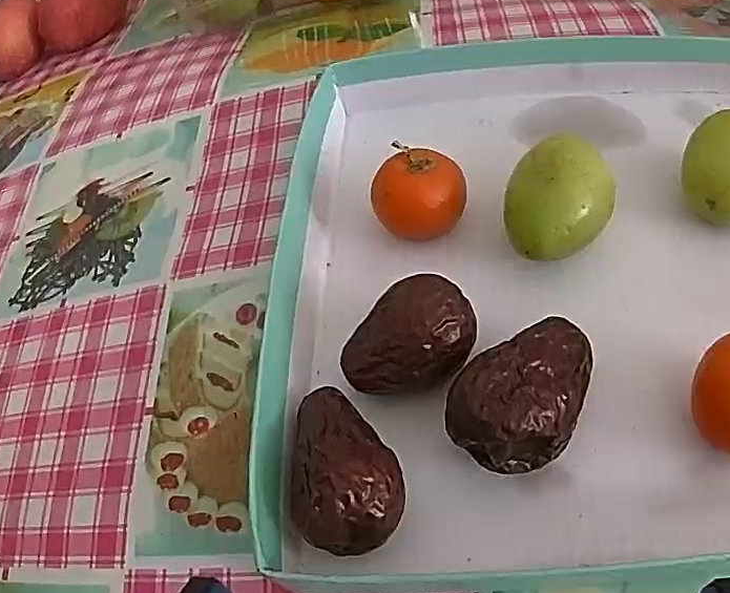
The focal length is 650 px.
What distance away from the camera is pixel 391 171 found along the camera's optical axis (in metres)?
0.232

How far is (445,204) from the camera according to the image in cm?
23.0

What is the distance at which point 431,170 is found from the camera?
22.9 centimetres

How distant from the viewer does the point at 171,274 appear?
275mm

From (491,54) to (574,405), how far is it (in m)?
0.180

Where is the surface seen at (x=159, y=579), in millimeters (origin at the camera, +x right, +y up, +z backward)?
(-72, -91, -193)

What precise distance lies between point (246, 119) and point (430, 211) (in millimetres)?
147

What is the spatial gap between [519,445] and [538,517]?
0.028 meters

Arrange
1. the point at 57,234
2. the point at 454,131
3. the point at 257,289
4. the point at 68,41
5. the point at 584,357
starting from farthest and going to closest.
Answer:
the point at 68,41
the point at 57,234
the point at 454,131
the point at 257,289
the point at 584,357

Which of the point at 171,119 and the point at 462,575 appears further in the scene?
the point at 171,119

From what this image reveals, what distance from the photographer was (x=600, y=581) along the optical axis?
0.157 metres

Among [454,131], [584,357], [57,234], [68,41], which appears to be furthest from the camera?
[68,41]

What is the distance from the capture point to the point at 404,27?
35.1cm

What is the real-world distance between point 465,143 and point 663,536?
0.183m

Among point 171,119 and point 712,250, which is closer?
point 712,250

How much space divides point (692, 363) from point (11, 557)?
0.858 feet

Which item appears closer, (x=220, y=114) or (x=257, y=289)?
(x=257, y=289)

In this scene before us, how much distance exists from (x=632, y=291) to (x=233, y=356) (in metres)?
0.148

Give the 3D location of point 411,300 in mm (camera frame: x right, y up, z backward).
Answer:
(14, -1, -198)

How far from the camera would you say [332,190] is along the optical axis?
0.905 feet

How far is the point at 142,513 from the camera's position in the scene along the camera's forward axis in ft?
0.686

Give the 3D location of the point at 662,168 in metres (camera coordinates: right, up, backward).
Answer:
(0.121, 0.057, -0.245)

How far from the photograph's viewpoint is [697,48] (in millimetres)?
258
